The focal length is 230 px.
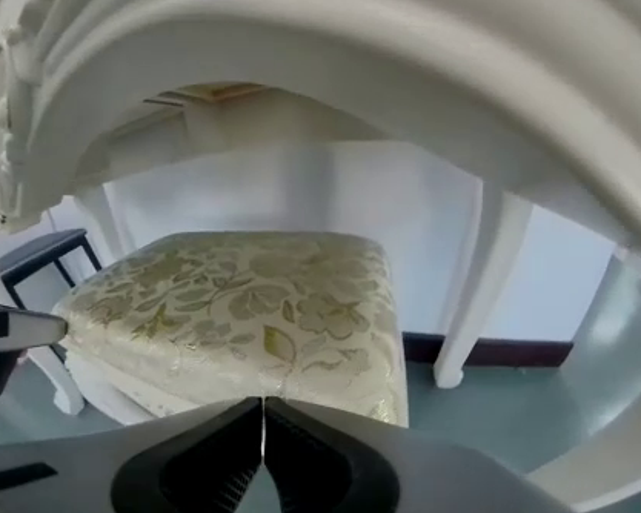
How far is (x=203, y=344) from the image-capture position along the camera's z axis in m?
0.113

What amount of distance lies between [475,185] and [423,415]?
0.506 metres

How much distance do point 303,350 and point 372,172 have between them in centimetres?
39.7

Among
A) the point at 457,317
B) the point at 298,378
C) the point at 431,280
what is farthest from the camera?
the point at 431,280

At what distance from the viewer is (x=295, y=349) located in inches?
4.65

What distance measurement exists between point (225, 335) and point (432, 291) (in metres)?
0.516

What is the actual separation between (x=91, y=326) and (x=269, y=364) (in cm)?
15.9

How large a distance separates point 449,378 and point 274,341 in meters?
0.576

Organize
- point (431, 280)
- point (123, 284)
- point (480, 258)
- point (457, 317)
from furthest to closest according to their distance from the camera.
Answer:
point (431, 280) > point (457, 317) > point (480, 258) > point (123, 284)

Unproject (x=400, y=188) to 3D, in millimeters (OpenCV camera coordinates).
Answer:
(154, -130, 444)

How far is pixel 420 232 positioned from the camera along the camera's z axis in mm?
475

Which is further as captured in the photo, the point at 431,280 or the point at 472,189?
the point at 431,280

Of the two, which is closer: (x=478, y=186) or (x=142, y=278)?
(x=142, y=278)

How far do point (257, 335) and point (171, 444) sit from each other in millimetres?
75

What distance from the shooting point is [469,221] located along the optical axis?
44.9 centimetres

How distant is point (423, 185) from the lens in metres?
0.435

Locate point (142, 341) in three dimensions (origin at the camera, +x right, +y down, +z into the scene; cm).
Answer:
(-11.7, 5.6, 12.0)

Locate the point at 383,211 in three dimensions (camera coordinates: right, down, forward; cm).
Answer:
(12.6, -9.0, 46.8)

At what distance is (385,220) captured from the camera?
47.5cm

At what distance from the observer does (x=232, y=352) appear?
0.366ft

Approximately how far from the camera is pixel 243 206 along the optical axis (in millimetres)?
494

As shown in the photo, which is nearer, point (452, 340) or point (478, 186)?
point (478, 186)

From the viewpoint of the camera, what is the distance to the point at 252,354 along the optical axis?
0.369ft
